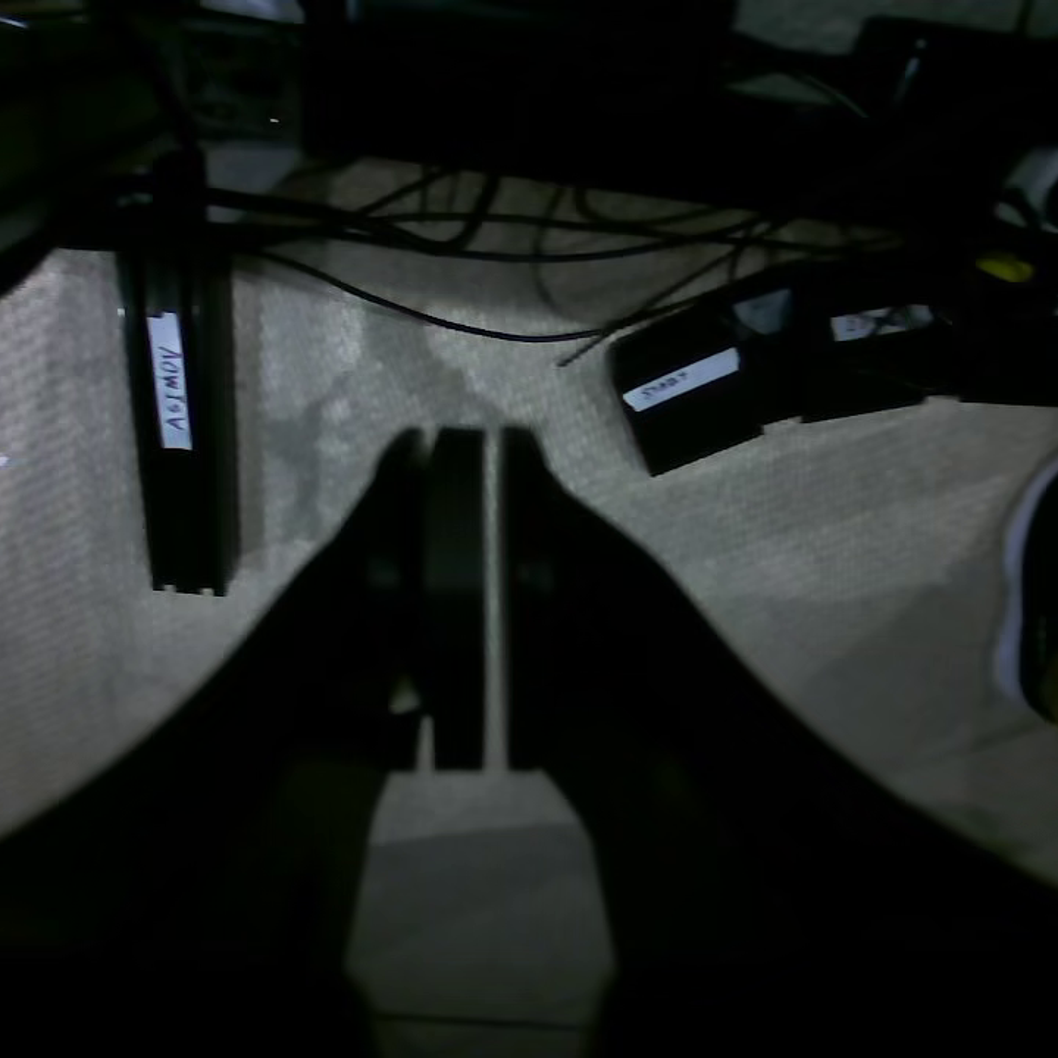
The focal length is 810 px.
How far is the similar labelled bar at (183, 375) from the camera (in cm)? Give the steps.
Physical size ≈ 6.4 cm
Edges: (131, 380), (232, 371)
Apparent size = √((232 − 131)² + (380 − 371)²) = 101 px
Depth = focal length × physical size / apparent size = 810 × 6.4 / 101 = 51.3 cm
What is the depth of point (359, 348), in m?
0.554
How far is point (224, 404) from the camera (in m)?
0.556
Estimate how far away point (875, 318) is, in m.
0.503
